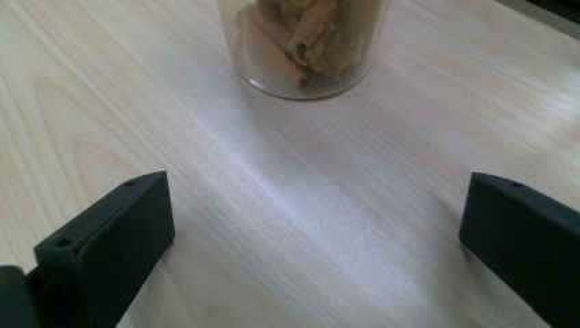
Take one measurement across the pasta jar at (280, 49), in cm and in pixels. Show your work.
Physical size ≈ 5.5 cm
Endpoints: (230, 49), (372, 49)
Apparent size = 372 - 230 = 142 px
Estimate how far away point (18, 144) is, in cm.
11.2
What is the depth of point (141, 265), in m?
0.07
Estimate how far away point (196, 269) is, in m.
0.09
